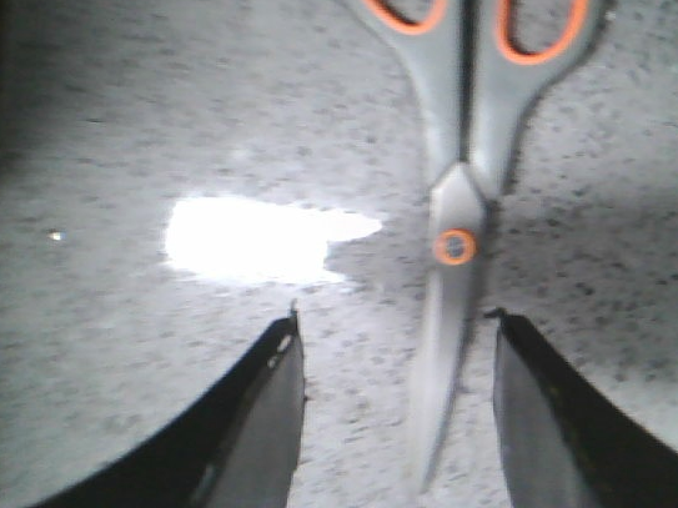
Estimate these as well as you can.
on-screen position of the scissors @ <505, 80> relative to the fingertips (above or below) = above
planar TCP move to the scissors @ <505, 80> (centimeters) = 3.0 to the right, 4.1 up
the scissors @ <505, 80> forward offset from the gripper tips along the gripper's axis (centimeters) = 7.4
